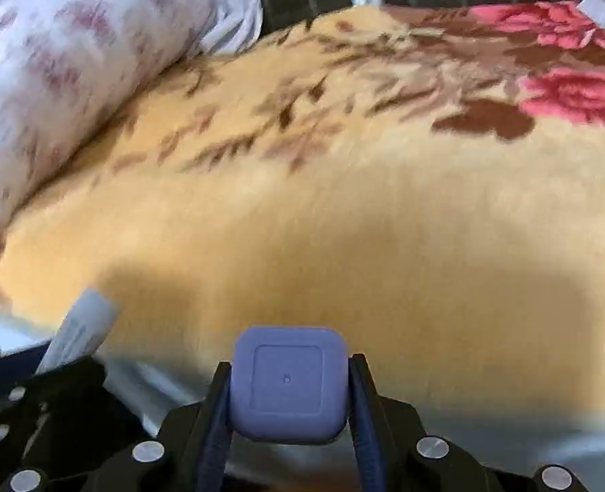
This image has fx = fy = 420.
How far away from the viewer does the surface at (213, 77) sit? Answer in cm.
=> ~63.5 cm
What depth would a depth sensor at the camera report for the matt lilac case? Answer in cm.
=> ~10.3 cm
